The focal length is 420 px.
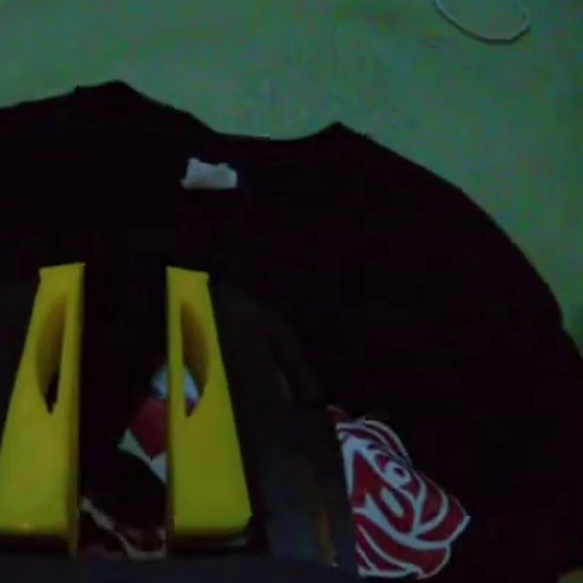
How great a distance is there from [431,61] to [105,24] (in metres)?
0.37

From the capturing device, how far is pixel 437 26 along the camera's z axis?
49.0cm

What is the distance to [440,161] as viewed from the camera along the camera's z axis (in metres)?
0.40

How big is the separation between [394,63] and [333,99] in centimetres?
11.0

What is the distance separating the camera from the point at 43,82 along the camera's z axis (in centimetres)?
32.3

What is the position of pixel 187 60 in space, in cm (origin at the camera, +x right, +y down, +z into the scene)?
(-8.8, -22.9, 37.0)

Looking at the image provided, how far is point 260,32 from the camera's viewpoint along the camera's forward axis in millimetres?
407

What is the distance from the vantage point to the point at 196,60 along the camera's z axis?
372 mm

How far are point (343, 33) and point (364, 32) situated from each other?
0.03 m

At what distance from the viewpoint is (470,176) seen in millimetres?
406

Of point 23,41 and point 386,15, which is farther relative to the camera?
point 386,15

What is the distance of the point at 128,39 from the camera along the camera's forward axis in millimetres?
364

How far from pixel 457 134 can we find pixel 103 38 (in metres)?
0.38

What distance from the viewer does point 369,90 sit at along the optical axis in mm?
411

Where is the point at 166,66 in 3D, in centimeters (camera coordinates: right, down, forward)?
(-10.8, -22.0, 36.1)

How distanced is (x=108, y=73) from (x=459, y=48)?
0.43 meters

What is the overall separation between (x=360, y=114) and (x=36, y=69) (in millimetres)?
324

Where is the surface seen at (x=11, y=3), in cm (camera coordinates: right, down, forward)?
(-30.2, -35.7, 35.0)

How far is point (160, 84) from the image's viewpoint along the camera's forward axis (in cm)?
35.2
